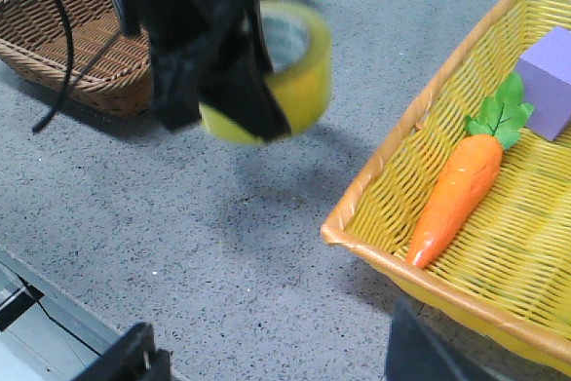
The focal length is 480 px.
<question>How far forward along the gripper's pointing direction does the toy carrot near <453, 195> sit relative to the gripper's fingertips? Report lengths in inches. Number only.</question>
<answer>9.5</answer>
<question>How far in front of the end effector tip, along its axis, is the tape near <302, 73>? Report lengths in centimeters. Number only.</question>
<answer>22.5</answer>
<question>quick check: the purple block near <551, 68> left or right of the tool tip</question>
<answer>right</answer>
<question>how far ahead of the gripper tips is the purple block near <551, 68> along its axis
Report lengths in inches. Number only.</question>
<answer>12.4</answer>
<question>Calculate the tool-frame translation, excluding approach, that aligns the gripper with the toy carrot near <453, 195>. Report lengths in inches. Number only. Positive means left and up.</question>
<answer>[-5.2, -1.4]</answer>
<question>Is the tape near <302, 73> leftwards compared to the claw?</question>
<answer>no</answer>
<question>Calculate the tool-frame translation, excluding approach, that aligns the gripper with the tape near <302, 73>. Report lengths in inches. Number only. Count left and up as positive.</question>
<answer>[-0.8, 2.1]</answer>
